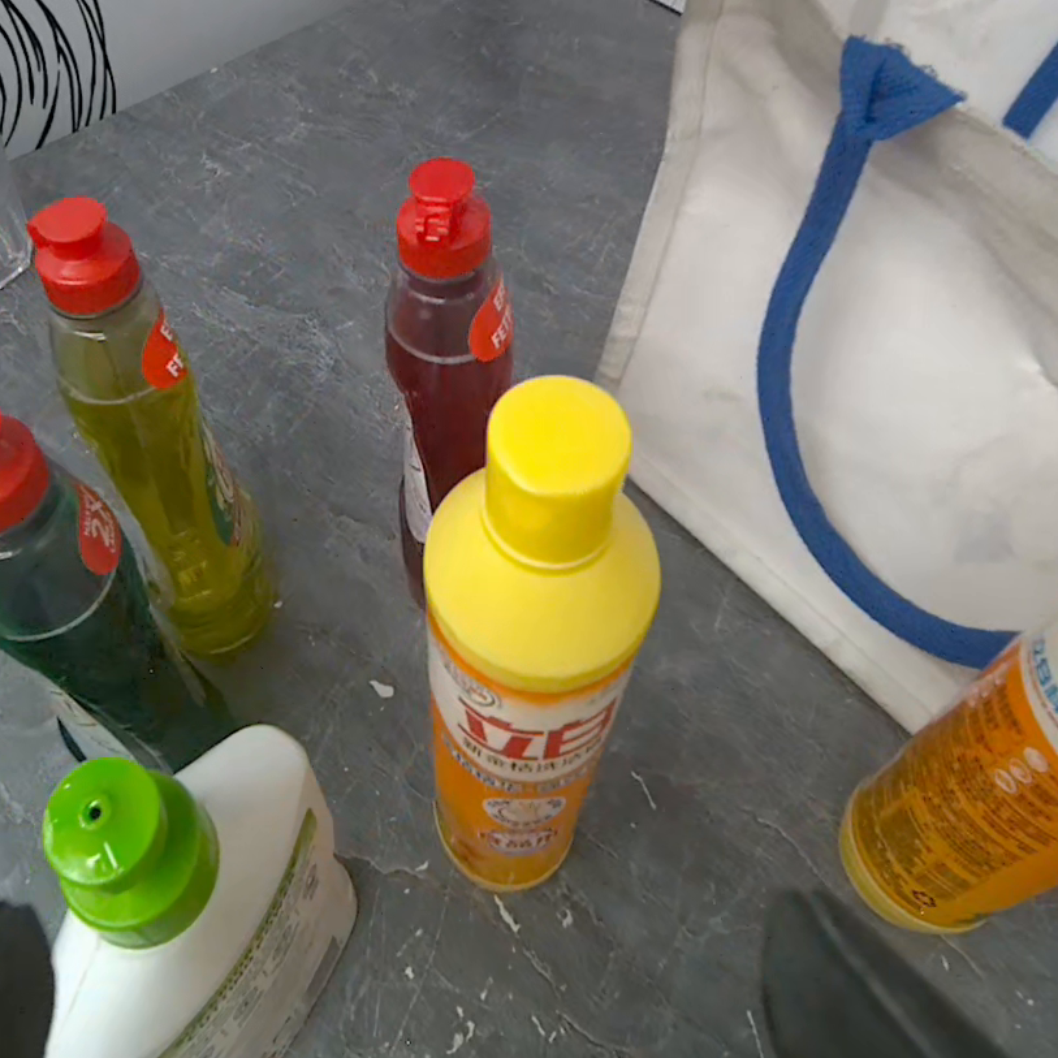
> how wide the green squat bottle at <122, 368> is? No need to be exact. Tell me briefly.
4 centimeters or so.
> Distance of the red squat bottle at <452, 331> from the lens? No need to be exact. Answer in a sentence.
It's about 29 centimeters away.
> Please tell me the depth of the green squat bottle at <122, 368> as seen from the camera. No need to be exact. Tell me briefly.
Depth: 29 centimeters.
